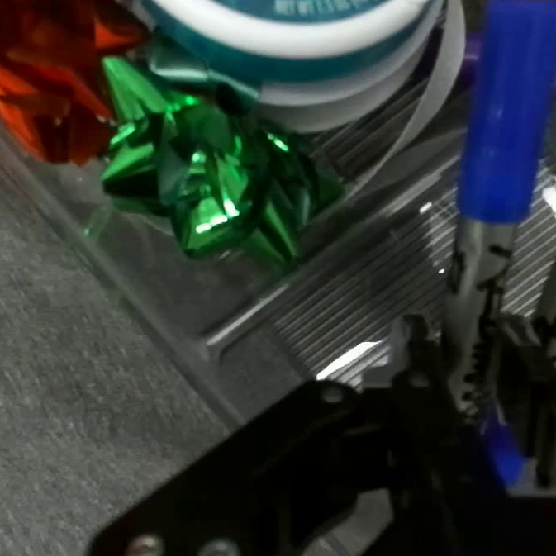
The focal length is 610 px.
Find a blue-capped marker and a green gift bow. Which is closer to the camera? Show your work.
Blue-capped marker: at (526, 22), depth: about 10.9 cm
Green gift bow: at (211, 169), depth: about 13.6 cm
Compare the depths: 10.9 < 13.6
Closer: blue-capped marker
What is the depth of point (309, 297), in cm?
20.0
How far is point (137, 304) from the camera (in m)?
0.195
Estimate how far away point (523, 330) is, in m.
0.156
